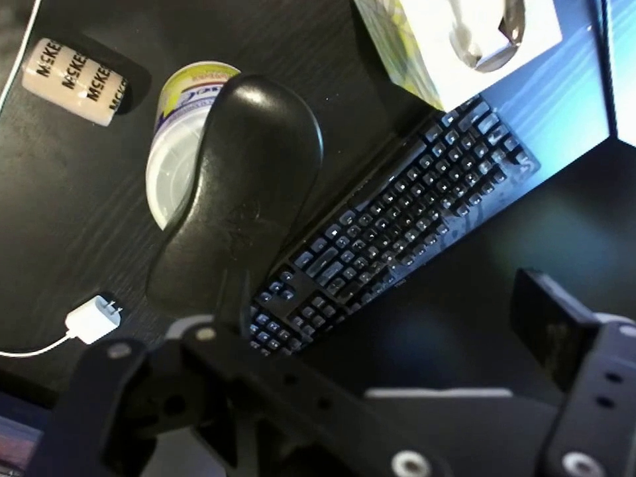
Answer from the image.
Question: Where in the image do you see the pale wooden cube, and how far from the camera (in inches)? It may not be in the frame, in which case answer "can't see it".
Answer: can't see it

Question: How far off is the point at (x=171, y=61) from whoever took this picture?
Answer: 18.7 inches.

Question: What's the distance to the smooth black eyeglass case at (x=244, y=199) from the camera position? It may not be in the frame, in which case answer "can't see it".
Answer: 11.1 inches.

